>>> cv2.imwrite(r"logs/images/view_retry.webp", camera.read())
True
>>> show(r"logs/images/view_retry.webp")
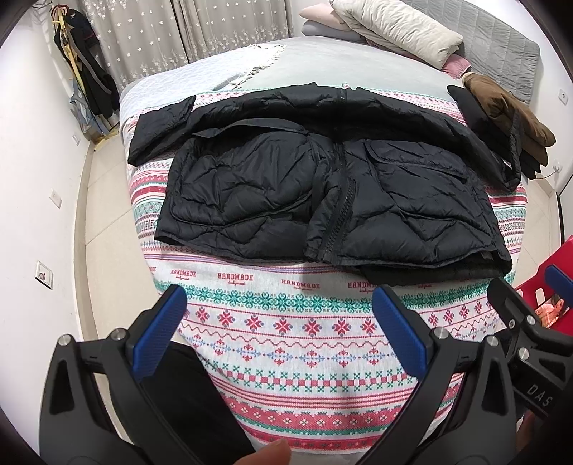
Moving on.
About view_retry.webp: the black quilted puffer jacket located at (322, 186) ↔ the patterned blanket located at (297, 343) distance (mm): 131
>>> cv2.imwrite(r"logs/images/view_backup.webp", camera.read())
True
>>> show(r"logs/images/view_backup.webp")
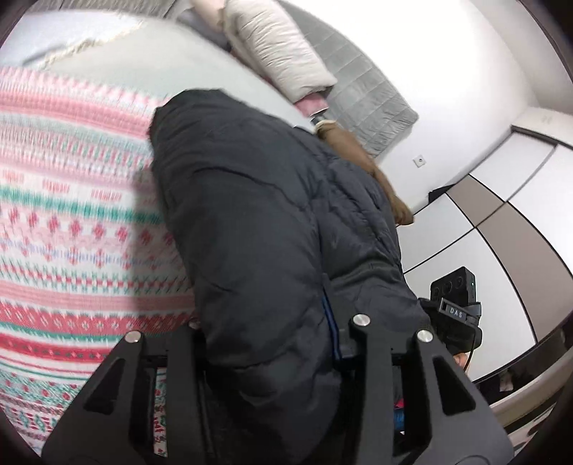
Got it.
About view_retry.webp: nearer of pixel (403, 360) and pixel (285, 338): pixel (403, 360)
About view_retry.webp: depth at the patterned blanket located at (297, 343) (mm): 170
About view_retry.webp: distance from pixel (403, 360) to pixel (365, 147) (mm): 257
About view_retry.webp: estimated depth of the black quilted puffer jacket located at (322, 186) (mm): 163
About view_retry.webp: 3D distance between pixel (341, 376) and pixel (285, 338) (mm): 60
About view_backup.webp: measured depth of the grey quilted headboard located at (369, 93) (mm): 1384
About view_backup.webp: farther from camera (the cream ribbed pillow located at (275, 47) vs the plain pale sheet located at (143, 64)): cream ribbed pillow
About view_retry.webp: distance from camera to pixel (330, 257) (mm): 142
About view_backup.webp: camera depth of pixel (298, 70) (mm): 1028
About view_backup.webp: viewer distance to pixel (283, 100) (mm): 1054
